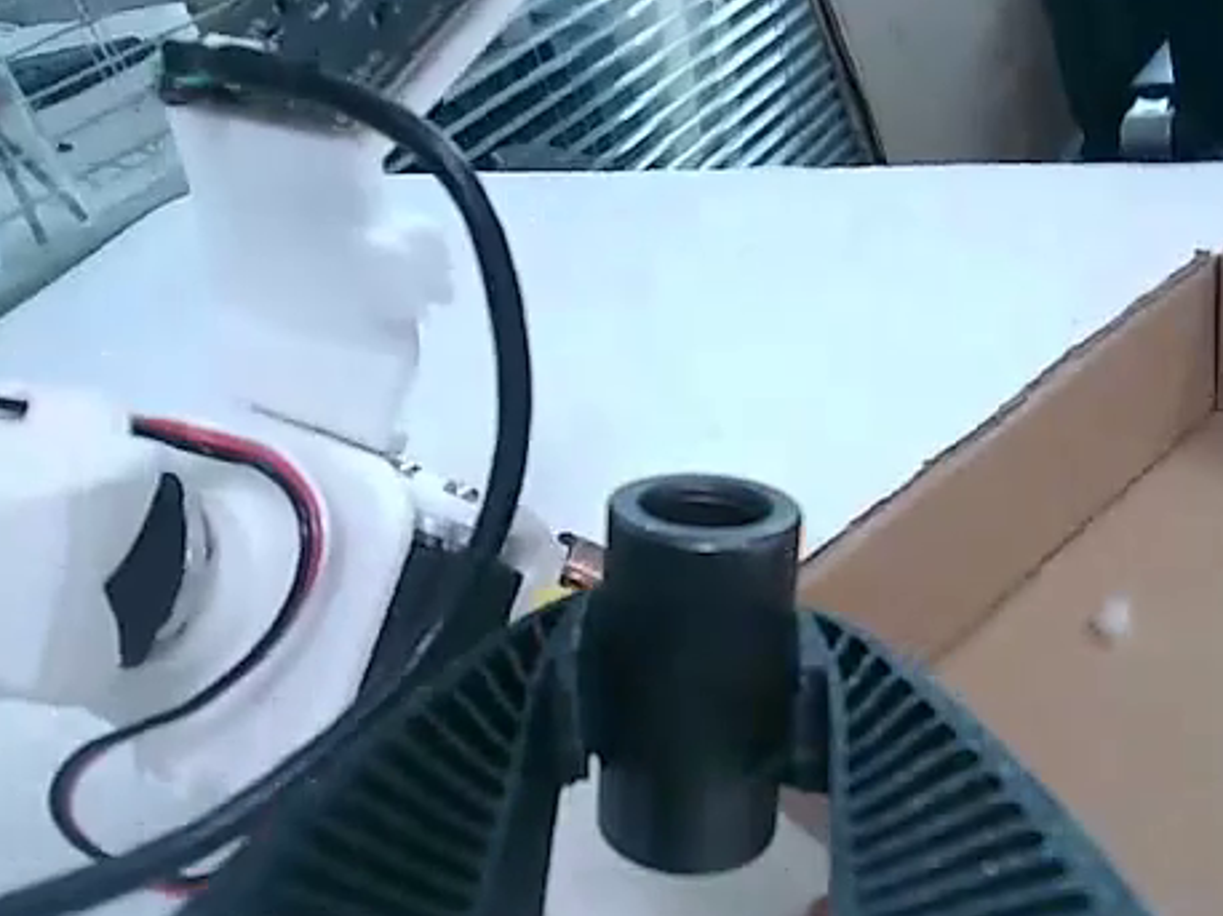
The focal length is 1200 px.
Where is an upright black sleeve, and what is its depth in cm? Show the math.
Position in the image: (700, 575)
Opposite edges: (700, 474), (700, 874)
Span in the image = 874 − 474 = 400 px
Physical span ≈ 3.9 cm
Distance from the camera = focal length × physical span / span in the image = 1200 × 3.9 / 400 = 11.7 cm
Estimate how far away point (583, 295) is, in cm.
43.2
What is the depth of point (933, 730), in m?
0.10
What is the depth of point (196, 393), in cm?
45.7
